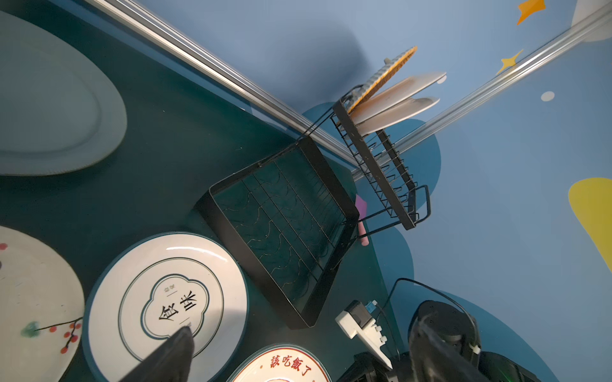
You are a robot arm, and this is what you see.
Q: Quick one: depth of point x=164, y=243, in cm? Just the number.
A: 31
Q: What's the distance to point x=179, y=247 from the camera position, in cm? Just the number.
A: 32
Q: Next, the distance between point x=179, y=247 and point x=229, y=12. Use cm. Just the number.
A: 40
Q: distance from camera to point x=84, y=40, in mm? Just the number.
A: 350
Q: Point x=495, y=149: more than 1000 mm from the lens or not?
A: No
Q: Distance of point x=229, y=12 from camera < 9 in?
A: No
